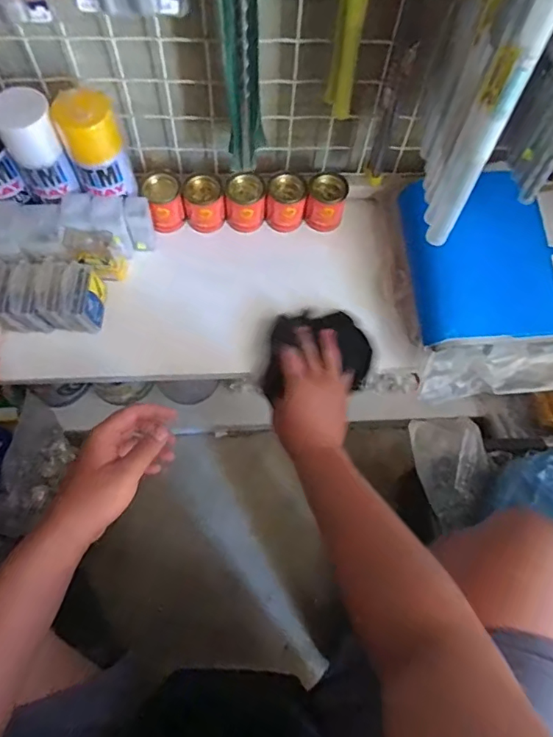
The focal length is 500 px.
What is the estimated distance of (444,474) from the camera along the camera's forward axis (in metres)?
0.764

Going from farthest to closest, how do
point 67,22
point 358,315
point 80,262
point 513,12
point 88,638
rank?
point 88,638
point 358,315
point 80,262
point 67,22
point 513,12

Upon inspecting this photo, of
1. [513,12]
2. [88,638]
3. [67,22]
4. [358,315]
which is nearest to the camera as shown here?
[513,12]

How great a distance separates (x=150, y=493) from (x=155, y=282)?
1.421 ft

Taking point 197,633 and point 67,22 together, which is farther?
point 197,633

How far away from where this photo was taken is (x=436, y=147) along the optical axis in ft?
1.776

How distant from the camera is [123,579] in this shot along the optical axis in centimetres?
93.8

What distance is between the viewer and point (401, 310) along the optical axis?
2.252ft

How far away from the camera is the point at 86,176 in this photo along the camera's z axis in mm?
602

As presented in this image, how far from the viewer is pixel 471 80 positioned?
0.439 m

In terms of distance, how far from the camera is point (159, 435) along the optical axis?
0.515 metres

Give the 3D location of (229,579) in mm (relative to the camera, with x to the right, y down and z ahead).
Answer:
(-86, 387, 950)

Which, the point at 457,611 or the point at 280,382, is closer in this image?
the point at 457,611

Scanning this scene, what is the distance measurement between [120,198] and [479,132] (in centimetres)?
43.0

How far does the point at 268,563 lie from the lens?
94.3 centimetres

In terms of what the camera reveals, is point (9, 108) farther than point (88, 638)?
No

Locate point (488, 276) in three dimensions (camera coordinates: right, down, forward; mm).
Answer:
(273, -119, 641)

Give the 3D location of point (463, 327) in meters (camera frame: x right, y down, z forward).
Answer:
(0.230, -0.051, 0.615)

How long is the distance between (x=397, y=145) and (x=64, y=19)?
43.6 centimetres

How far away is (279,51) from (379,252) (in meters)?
0.296

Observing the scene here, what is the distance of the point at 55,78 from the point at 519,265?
2.043 feet

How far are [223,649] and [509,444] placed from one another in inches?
23.55

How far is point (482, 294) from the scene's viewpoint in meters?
0.632
